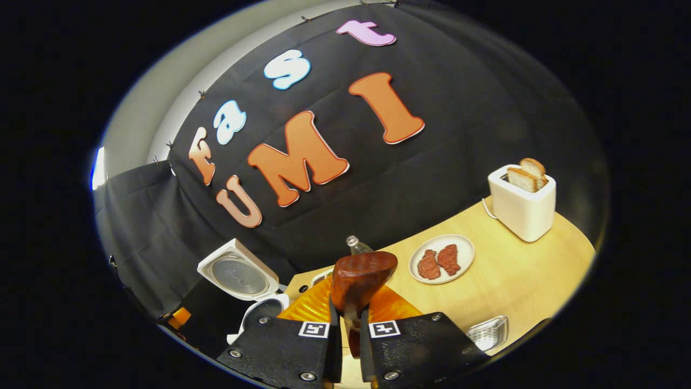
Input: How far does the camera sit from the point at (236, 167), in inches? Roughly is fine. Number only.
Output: 26
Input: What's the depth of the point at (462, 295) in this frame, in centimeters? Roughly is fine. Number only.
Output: 27
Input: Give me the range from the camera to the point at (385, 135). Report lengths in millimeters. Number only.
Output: 559
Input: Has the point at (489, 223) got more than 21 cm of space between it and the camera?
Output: Yes
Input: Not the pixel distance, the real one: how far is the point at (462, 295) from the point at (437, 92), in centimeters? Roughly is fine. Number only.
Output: 73
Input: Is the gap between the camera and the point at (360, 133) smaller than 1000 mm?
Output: Yes
